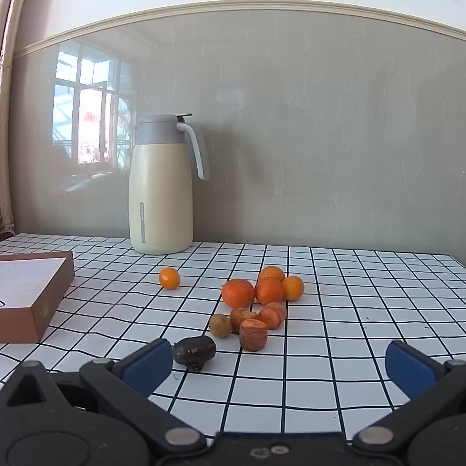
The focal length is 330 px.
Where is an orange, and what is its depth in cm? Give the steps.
Location: (238, 292)
Edge pixels: (221, 293), (254, 293)
Span in the image = 254 - 221 = 33 px
Physical span ≈ 4.2 cm
Distance from the camera = focal length × physical span / span in the image = 330 × 4.2 / 33 = 42.0 cm
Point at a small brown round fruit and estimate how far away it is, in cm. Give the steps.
Location: (252, 330)
Edge pixels: (253, 318), (253, 351)
Span in the image = 351 - 318 = 33 px
Physical span ≈ 3.4 cm
Distance from the camera = focal length × physical span / span in the image = 330 × 3.4 / 33 = 34.0 cm
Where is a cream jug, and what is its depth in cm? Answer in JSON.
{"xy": [159, 175], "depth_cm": 57.1}
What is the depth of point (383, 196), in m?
0.706
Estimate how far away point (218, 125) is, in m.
0.670
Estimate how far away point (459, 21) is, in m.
0.569
